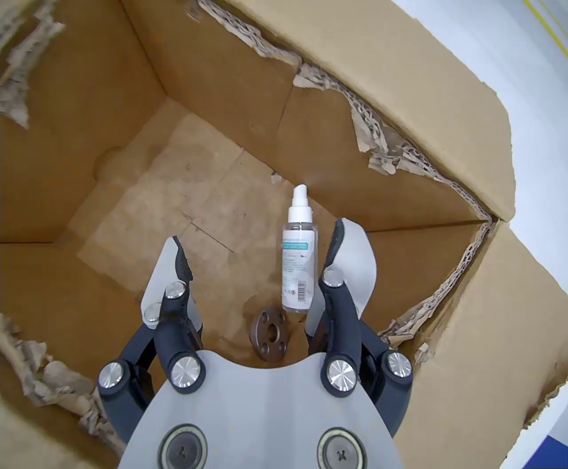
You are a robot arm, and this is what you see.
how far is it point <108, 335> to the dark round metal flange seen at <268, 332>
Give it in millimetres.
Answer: Just about 147 millimetres.
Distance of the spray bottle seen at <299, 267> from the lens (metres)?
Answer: Roughly 0.220 metres from the viewpoint.
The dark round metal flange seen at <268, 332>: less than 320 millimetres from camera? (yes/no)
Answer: yes
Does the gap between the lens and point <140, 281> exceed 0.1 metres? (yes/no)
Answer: yes
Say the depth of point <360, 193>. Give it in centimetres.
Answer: It's about 19.1 centimetres away.
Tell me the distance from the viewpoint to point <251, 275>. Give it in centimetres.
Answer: It's roughly 25.5 centimetres from the lens.
